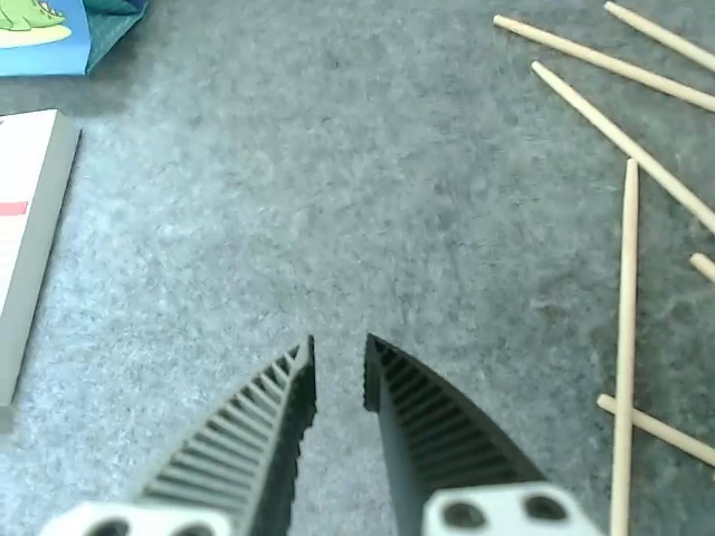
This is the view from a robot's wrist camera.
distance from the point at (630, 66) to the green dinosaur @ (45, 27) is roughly 34.0cm
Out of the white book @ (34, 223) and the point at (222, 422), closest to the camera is the point at (222, 422).
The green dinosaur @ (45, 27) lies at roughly 31.6cm from the camera.
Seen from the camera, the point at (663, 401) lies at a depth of 20.2cm.
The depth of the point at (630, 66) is 24.4cm.
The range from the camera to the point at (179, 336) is 27.5cm.
